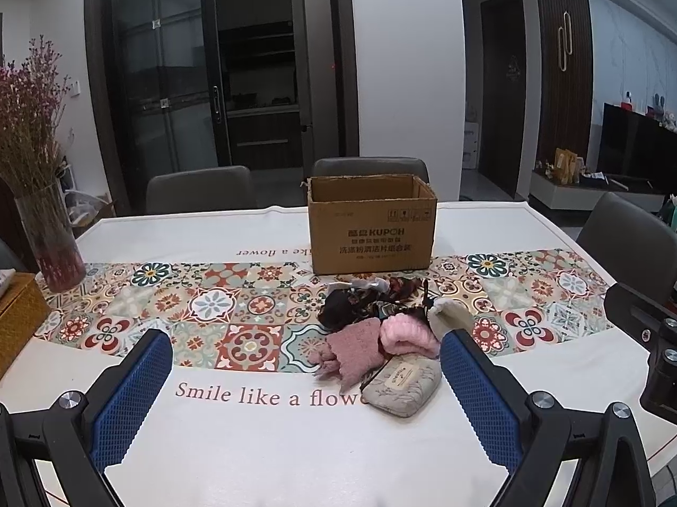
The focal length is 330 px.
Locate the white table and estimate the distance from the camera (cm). (257, 462), 29.8 centimetres
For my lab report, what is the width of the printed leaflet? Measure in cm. No printed leaflet in view.
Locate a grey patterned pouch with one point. (401, 385)
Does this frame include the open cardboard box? Yep.
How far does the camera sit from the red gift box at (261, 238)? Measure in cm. Red gift box not found.
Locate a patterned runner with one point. (214, 303)
